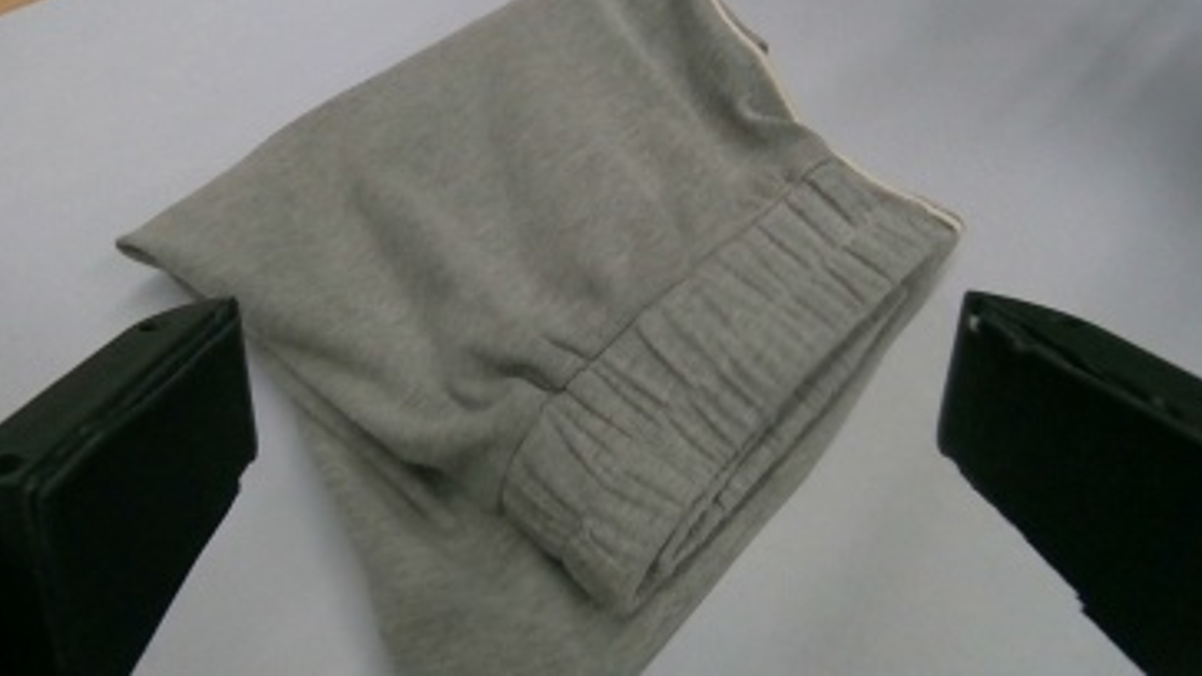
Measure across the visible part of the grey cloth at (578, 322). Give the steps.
Real size ≈ 18.4 cm
Endpoints: (332, 483), (834, 155)
Apparent size = √((834 − 332)² + (483 − 155)²) = 600 px
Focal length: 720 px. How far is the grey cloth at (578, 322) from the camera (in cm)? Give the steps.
Distance = focal length × real size ÷ apparent size = 720 × 18.4 ÷ 600 = 22.1 cm
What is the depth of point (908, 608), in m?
0.193
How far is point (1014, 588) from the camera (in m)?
0.197
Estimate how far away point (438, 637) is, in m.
0.169
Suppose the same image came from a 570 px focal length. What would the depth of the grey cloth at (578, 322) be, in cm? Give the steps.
Distance = focal length × real size ÷ apparent size = 570 × 18.4 ÷ 600 = 17.5 cm
